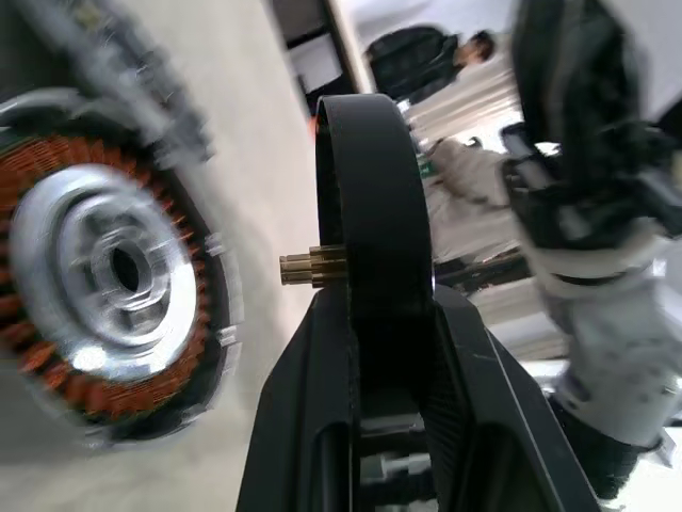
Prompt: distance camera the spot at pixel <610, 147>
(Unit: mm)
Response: 146 mm.

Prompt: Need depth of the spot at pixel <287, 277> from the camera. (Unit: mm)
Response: 113 mm.

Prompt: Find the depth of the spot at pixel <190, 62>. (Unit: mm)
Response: 255 mm.

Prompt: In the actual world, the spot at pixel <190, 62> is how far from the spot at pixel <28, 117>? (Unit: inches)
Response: 7.0 in.

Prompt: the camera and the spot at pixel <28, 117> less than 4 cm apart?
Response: No.

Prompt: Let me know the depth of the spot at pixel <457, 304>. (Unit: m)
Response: 0.076 m.

